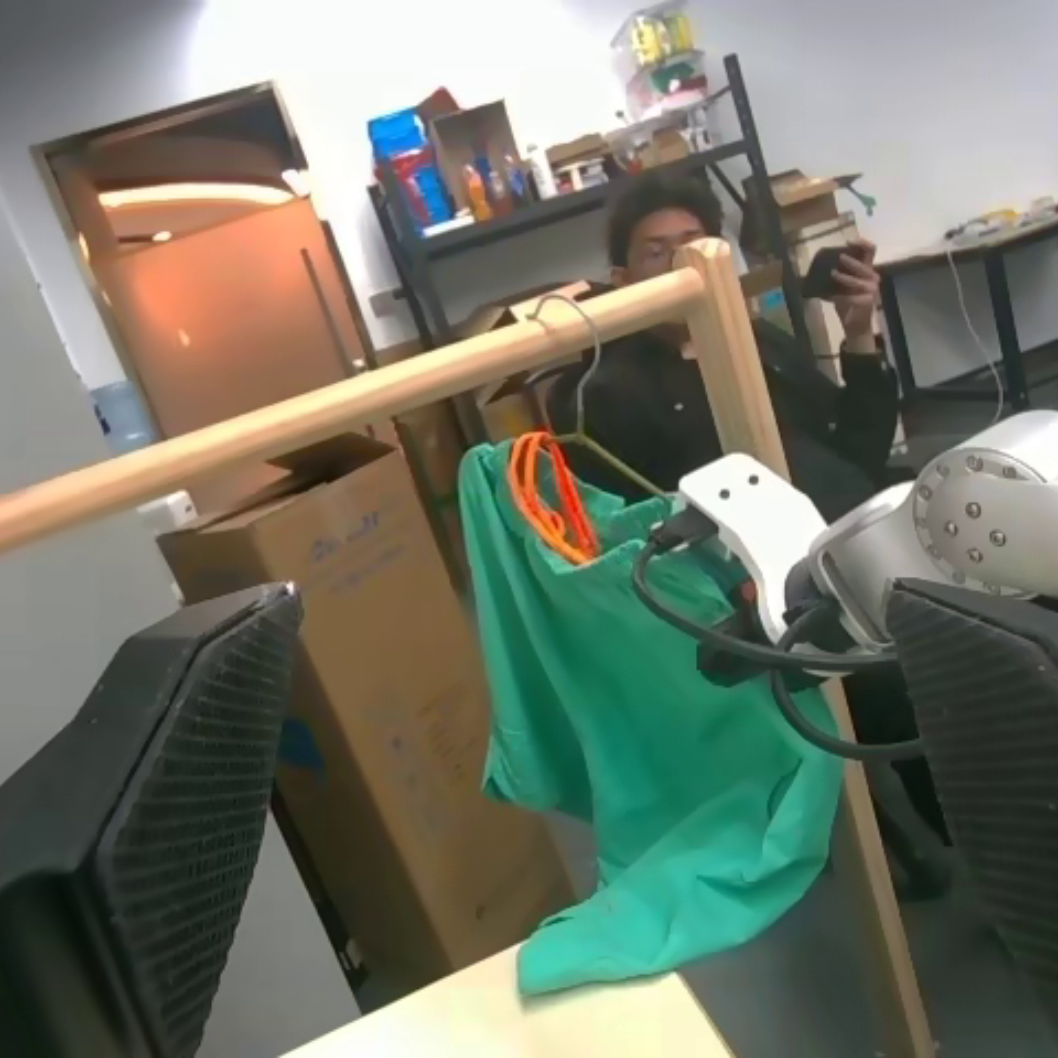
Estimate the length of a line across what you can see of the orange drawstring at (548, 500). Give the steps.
Physical span ≈ 4.1 cm
Endpoints: (521, 512), (578, 489)
Span in the image = √((578 - 521)² + (512 - 489)²) = 61 px
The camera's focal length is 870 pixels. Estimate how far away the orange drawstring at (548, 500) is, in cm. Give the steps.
Distance from the camera = focal length · physical span / span in the image = 870 · 4.1 / 61 = 58.5 cm
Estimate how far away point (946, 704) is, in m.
0.09
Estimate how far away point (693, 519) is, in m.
0.38
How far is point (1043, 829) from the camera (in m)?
0.07
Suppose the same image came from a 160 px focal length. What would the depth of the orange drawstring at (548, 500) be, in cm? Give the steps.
Distance from the camera = focal length · physical span / span in the image = 160 · 4.1 / 61 = 10.8 cm
